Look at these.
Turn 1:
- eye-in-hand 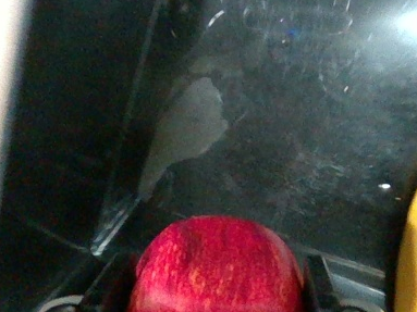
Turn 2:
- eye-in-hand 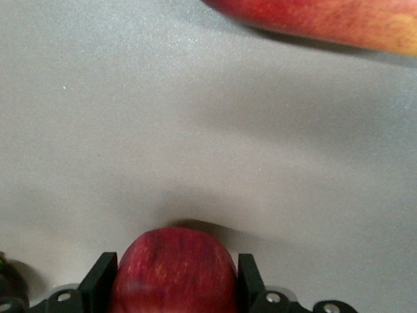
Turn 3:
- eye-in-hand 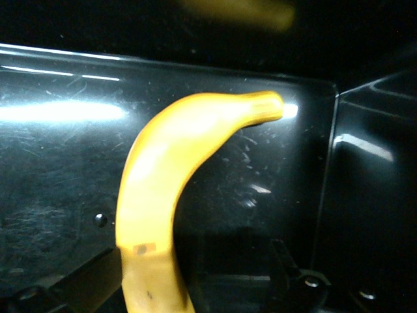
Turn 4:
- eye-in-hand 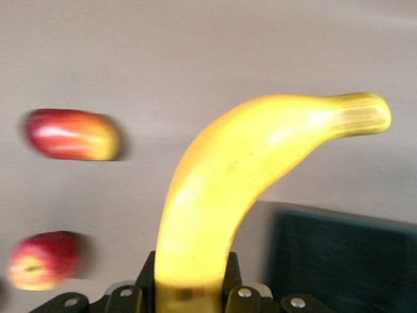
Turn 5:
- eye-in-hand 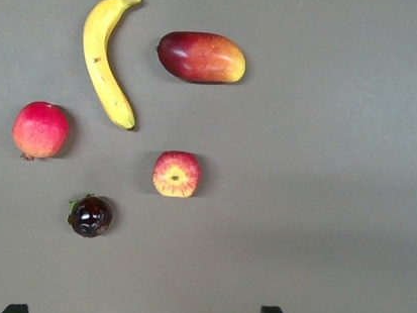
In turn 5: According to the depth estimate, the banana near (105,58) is 54.5 cm from the camera.
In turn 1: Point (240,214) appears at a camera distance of 25.2 cm.
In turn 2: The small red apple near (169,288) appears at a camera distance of 12.3 cm.
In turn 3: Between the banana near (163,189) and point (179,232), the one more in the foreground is the banana near (163,189).
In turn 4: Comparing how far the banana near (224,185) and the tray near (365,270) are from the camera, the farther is the tray.
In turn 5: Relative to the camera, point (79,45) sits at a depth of 57.1 cm.
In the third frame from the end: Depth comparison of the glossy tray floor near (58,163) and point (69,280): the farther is the glossy tray floor near (58,163).
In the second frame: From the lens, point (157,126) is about 16.3 cm away.
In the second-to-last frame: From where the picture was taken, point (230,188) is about 12.5 cm away.
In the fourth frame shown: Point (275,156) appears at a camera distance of 12.7 cm.
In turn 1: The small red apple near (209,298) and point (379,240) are 14.7 cm apart.
